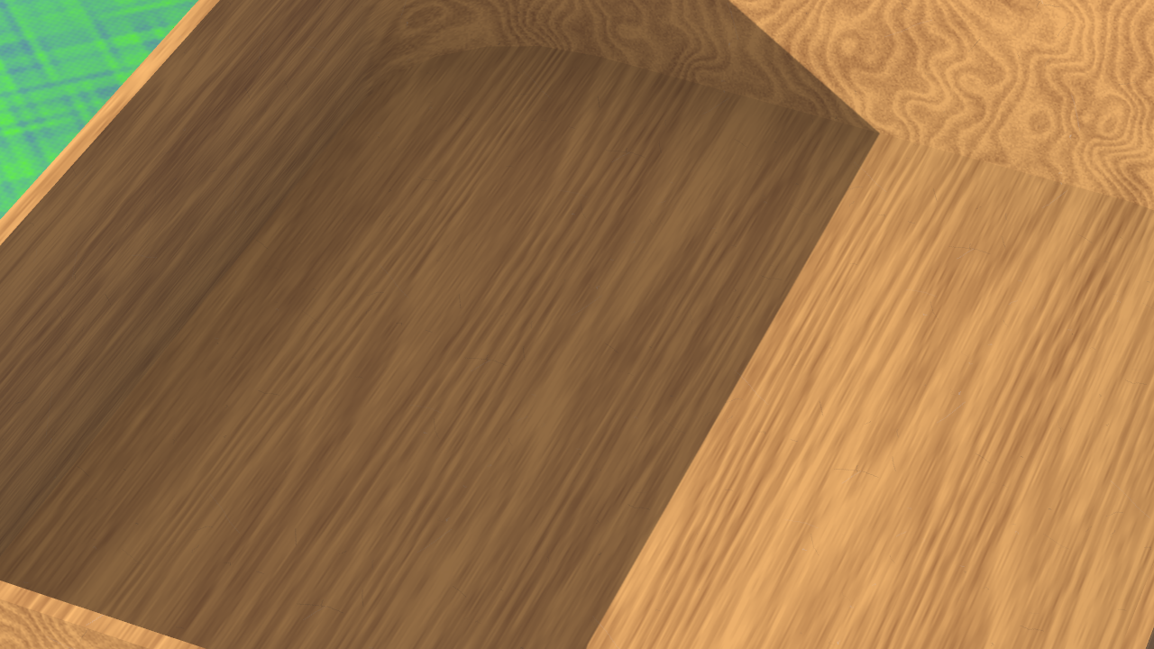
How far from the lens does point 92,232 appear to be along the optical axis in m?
0.539

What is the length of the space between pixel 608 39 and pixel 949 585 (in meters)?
0.157

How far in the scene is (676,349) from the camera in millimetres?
592

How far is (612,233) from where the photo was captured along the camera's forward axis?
0.617 meters

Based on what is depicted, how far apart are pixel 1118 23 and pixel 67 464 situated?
8.15 inches

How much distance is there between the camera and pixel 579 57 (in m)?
0.660

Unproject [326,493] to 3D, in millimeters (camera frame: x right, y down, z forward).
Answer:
(-42, 28, 557)

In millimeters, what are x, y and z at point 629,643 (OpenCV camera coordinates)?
(8, 51, 534)

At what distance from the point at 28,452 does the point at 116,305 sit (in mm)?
32

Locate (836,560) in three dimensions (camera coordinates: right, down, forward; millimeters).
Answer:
(43, 39, 552)

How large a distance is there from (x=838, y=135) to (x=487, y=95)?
0.224 feet

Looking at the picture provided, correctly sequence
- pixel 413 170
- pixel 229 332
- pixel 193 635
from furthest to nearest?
pixel 413 170 → pixel 229 332 → pixel 193 635

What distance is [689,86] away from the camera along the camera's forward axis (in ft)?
2.148

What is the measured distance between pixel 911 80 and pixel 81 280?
0.177 metres

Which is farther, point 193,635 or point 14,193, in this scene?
point 14,193

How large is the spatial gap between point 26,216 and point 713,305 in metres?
0.141

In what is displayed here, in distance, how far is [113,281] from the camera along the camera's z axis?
1.815 feet

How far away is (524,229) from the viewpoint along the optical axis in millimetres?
616

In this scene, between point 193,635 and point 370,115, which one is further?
point 370,115

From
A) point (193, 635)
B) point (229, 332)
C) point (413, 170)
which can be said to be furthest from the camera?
point (413, 170)

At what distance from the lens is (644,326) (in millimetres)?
596

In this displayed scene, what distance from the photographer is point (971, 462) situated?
57.2 centimetres
